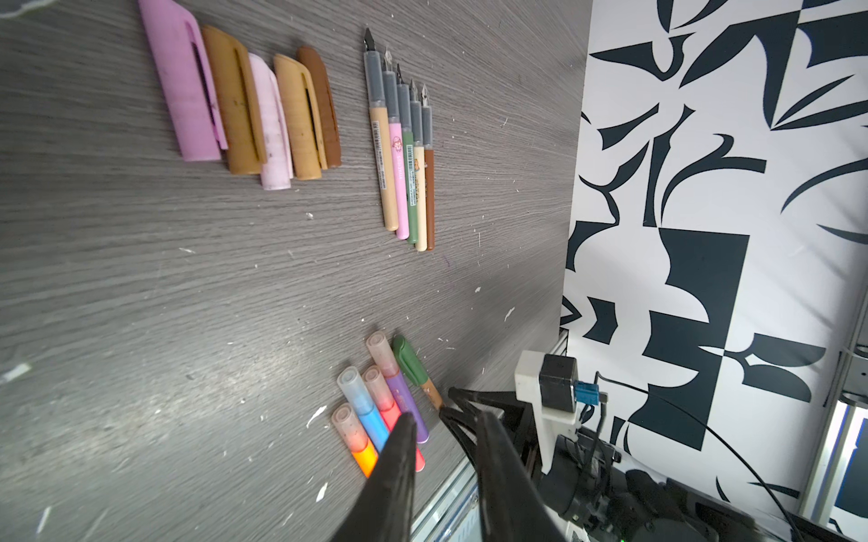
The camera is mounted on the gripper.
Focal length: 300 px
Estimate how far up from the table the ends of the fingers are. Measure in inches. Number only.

5.1

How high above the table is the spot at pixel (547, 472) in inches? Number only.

4.7

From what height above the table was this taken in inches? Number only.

7.0

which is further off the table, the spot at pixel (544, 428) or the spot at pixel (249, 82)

spot at pixel (544, 428)

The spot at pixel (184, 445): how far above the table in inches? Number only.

0.0

